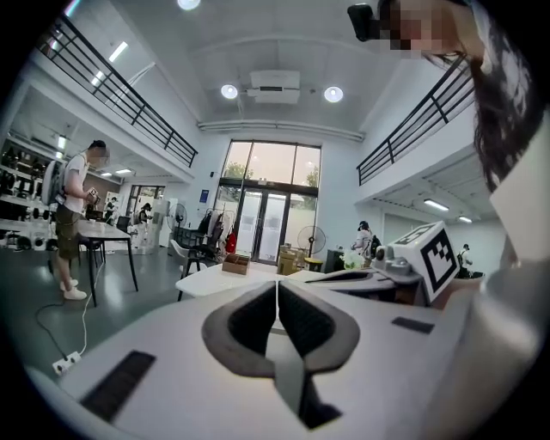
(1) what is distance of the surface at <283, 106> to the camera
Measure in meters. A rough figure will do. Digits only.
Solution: 3.7
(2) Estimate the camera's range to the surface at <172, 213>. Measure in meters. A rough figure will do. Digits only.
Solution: 3.6
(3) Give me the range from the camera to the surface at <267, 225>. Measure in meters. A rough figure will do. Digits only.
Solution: 4.0
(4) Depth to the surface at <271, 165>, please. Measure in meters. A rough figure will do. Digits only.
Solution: 4.3
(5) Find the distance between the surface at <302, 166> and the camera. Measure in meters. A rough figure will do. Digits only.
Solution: 4.2
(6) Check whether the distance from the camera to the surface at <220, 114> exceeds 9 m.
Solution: Nope.
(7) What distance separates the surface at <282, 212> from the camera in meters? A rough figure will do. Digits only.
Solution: 4.0
